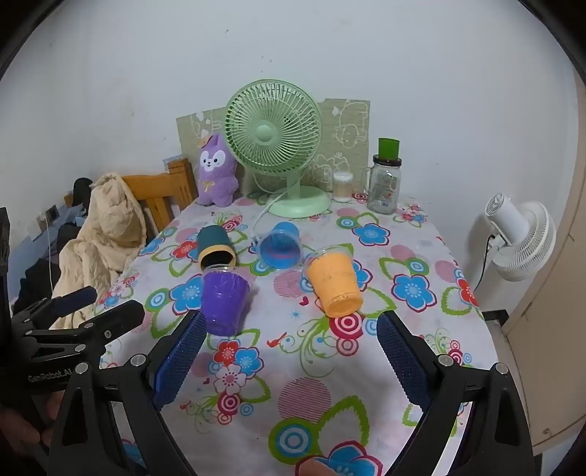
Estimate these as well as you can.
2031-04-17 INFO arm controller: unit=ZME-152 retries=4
<question>Report the depth difference of the blue cup near (280, 246) with respect to the orange cup near (335, 284).</question>
<answer>Roughly 118 mm farther from the camera.</answer>
<question>Tell me how far into the scene point (471, 179) sits, measured from the camera.</question>
<answer>548 mm, roughly.</answer>
<question>is the purple cup near (222, 300) nearer to camera compared to point (284, 100)
(Y/N)</question>
<answer>Y.</answer>
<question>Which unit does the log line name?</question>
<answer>The log line names unit ZME-152.</answer>
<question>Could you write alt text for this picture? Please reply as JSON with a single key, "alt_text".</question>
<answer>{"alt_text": "A robot gripper faces a table with a flowery cover, where several colourful items are set out near a white wall."}</answer>
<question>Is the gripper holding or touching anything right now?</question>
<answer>No, the gripper's jaws are open and it isn't holding anything.</answer>
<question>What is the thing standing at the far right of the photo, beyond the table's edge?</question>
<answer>It is a white fan.</answer>
